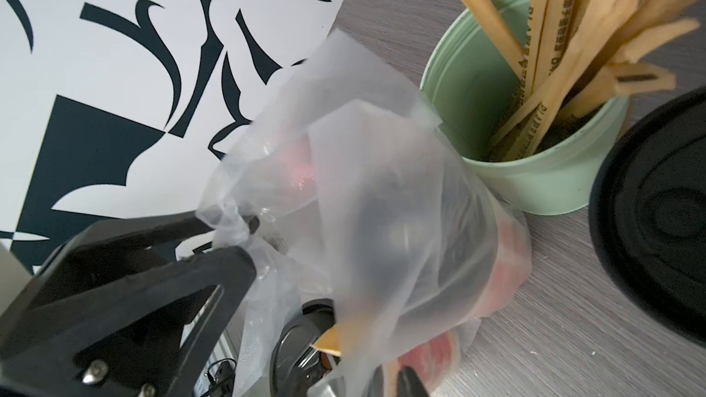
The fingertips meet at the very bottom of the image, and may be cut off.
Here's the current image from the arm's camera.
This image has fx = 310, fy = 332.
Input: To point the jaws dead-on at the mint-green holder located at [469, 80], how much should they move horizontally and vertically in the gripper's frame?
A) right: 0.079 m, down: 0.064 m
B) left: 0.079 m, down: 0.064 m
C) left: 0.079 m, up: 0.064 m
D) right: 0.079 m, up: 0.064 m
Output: D) right: 0.079 m, up: 0.064 m
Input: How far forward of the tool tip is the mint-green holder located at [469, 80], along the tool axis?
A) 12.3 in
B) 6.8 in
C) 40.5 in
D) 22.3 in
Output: B) 6.8 in
